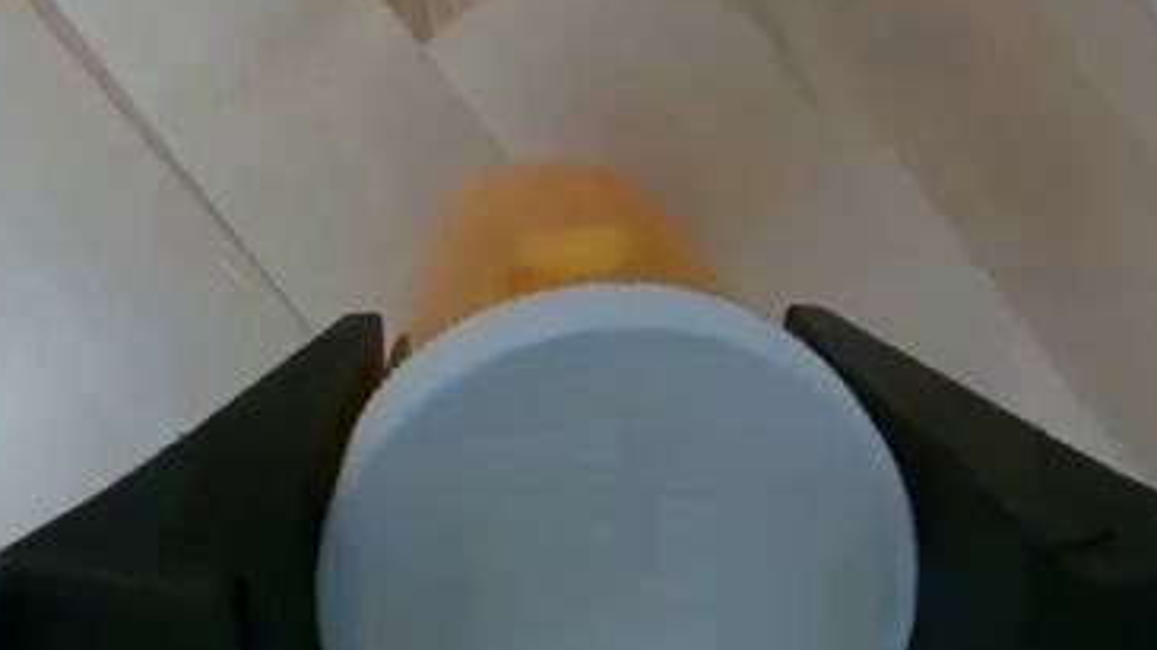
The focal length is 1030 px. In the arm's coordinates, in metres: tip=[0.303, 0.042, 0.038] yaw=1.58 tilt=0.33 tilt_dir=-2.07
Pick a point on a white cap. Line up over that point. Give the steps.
White cap: pixel (619, 527)
Spot straight below the gripper: (573, 358)
Gap right in the image: about 0.011 m
Gap up in the image: about 0.004 m
Image right, in the arm's axes = (cos(yaw), sin(yaw)) = (cos(1.58), sin(1.58)) = (-0.009, 1.000)
Image up, in the arm's axes = (-sin(yaw), cos(yaw)) = (-1.000, -0.009)
Move = gap right * image right + gap up * image up = 0.011 * (-0.009, 1.000) + 0.004 * (-1.000, -0.009) = (-0.004, 0.011) m
New position = tip + move = (0.303, 0.042) + (-0.004, 0.011) = (0.299, 0.053) m
Distance to move = sqrt((-0.004)^2 + 0.011^2) = 0.012 m
Lined up before the move (within 0.02 m)? 0.012 < 0.02, so yes
